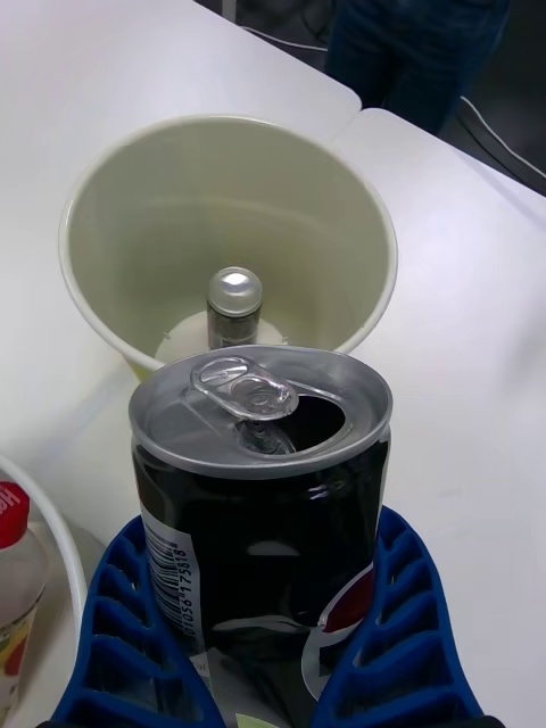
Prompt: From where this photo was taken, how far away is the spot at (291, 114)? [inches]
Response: The spot at (291, 114) sits about 25.9 in away.

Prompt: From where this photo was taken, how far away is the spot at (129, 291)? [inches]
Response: The spot at (129, 291) sits about 14.6 in away.

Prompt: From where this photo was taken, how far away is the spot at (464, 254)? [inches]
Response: The spot at (464, 254) sits about 23.1 in away.

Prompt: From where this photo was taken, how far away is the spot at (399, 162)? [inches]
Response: The spot at (399, 162) sits about 25.4 in away.

